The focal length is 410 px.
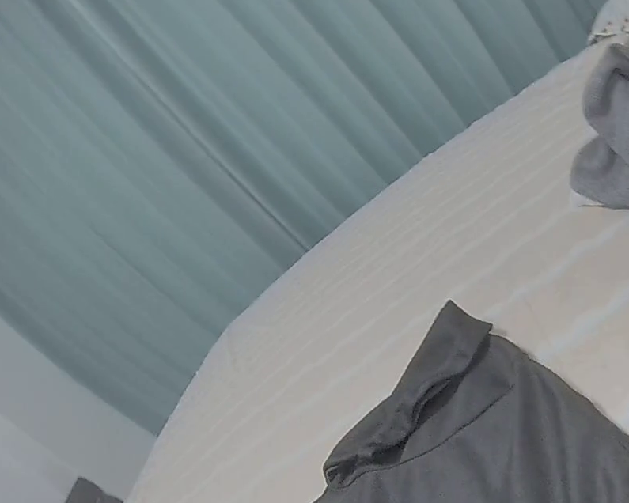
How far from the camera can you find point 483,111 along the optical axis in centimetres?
140.4

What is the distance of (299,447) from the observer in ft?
1.298

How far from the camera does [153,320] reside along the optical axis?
2.124m

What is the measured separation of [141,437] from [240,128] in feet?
6.295

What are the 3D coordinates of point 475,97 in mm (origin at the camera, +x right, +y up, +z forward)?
(521, 568, 1398)

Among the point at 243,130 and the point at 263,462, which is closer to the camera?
the point at 263,462

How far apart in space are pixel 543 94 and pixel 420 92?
0.626m

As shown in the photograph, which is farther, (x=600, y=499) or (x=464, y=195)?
(x=464, y=195)

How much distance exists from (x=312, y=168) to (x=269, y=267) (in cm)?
46.1

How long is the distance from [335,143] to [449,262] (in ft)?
3.945

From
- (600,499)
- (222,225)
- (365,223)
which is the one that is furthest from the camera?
(222,225)

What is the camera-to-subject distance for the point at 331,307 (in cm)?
69.6

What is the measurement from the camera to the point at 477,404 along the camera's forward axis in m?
0.225

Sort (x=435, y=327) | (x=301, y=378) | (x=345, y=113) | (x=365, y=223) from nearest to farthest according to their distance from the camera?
(x=435, y=327) → (x=301, y=378) → (x=365, y=223) → (x=345, y=113)

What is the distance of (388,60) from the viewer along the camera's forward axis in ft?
4.723

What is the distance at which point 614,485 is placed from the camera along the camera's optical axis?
0.115 meters

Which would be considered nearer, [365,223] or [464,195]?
[464,195]

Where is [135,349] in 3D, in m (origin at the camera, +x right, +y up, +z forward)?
(-0.970, -0.457, 2.229)

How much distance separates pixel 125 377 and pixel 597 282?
2.552m

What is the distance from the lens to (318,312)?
74.1 centimetres

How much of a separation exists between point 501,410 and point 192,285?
1.899m

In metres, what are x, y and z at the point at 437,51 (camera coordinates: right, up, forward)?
(0.367, 0.706, 1.388)

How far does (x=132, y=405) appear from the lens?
2429 mm
